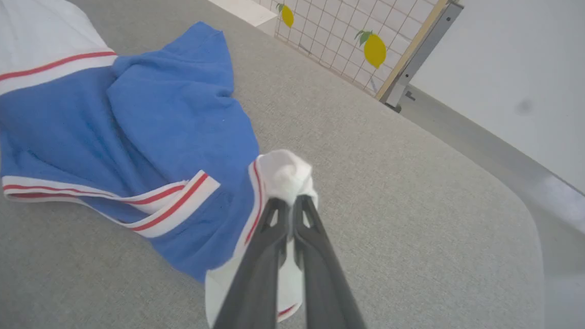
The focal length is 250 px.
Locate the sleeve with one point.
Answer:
(285, 174)

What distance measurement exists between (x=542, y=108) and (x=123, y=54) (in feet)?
3.785

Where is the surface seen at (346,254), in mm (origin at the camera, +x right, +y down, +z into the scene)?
(53, 89, 251)

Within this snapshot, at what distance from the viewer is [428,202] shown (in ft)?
1.041

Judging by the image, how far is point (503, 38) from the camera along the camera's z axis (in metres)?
0.771

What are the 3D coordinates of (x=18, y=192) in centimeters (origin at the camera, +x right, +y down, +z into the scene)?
(-22.1, 2.2, 18.4)

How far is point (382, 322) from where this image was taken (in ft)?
0.745

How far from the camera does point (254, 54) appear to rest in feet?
1.290

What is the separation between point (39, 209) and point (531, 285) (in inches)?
20.89

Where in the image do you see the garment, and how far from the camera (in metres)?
(157, 125), 0.237 metres

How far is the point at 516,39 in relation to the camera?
29.75 inches

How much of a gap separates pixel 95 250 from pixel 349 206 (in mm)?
247

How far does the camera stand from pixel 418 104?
105.3cm

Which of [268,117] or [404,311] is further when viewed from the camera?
[268,117]

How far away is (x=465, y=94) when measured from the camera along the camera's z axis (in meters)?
0.925

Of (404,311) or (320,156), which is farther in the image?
(320,156)

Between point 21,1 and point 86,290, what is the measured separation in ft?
0.928

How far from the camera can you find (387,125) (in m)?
0.389

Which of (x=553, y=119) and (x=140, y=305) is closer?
(x=140, y=305)
